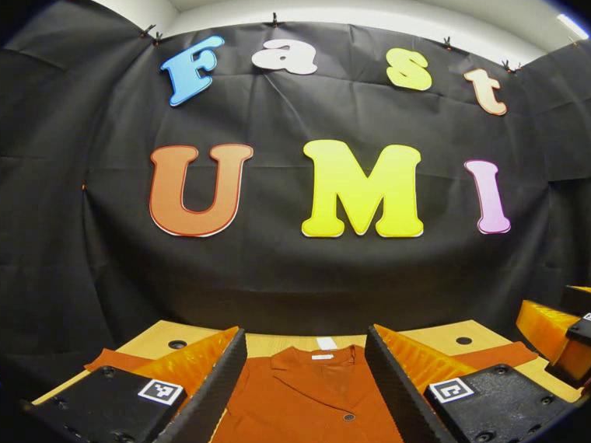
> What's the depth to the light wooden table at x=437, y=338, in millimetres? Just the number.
592
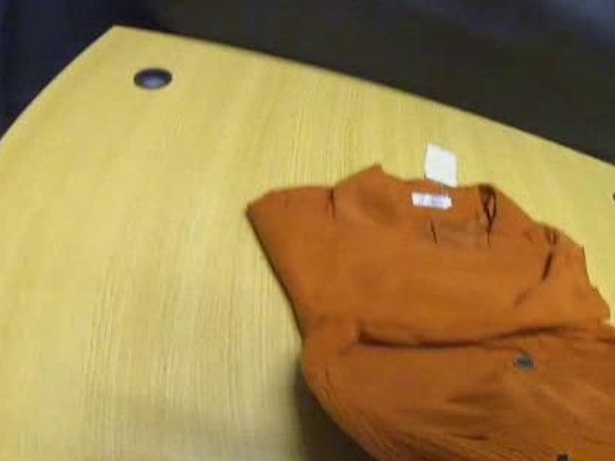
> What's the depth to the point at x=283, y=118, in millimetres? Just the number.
621
